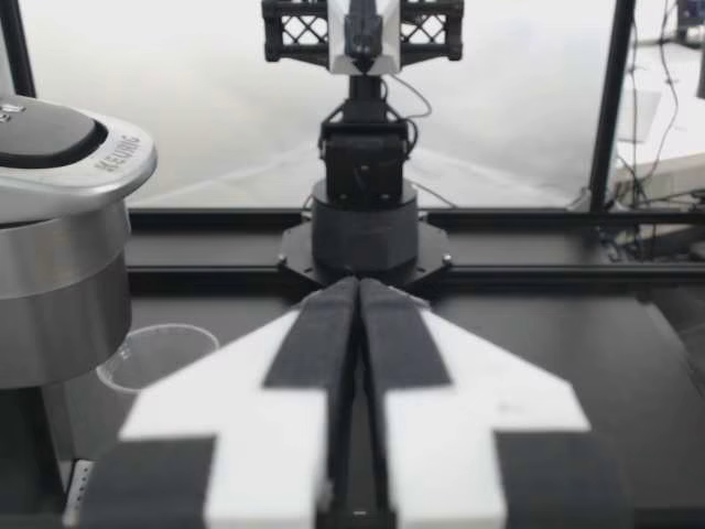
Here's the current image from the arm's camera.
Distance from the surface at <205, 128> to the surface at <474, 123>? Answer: Approximately 394 mm
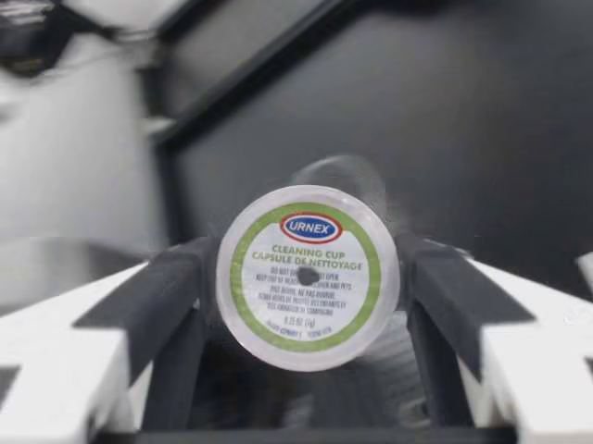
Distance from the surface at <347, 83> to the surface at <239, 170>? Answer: Approximately 166 mm
